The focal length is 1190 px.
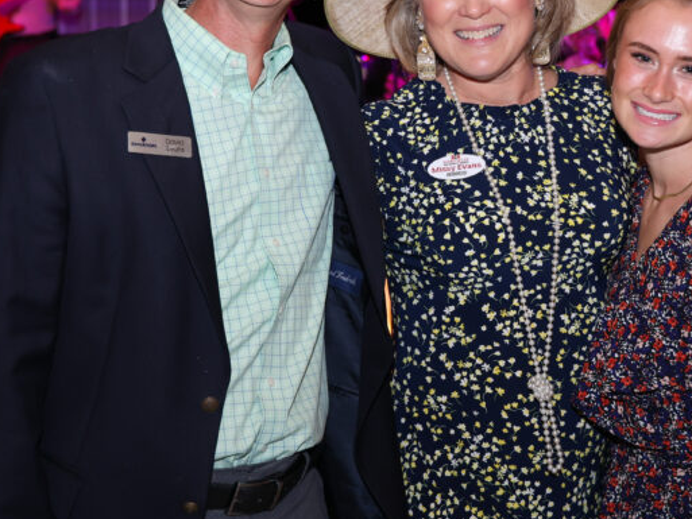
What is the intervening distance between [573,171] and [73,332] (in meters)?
1.02

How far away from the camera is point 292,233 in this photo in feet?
6.37

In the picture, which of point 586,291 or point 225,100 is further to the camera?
point 586,291

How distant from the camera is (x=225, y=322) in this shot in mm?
1860

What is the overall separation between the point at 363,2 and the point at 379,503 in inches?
45.0

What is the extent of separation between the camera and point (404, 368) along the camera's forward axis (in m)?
2.30

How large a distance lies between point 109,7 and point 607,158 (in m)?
8.81

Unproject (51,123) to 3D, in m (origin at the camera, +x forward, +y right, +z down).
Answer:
(1.71, -0.42, -0.19)

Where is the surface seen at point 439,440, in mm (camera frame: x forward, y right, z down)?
(2262, 177, 343)

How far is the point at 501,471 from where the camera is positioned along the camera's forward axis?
2210 mm

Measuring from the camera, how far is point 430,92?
7.91 feet

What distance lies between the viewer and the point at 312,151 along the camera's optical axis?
6.67 feet

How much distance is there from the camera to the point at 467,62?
227 centimetres

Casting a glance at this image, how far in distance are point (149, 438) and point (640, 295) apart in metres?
0.85

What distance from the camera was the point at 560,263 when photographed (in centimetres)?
222

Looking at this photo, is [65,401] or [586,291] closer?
[65,401]

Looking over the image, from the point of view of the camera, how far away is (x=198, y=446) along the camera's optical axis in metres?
1.80

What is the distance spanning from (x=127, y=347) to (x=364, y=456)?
1.80ft

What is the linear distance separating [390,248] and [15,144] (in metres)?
0.85

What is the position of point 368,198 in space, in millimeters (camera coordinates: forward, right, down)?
(2084, 41, -107)

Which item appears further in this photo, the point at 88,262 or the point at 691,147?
the point at 691,147
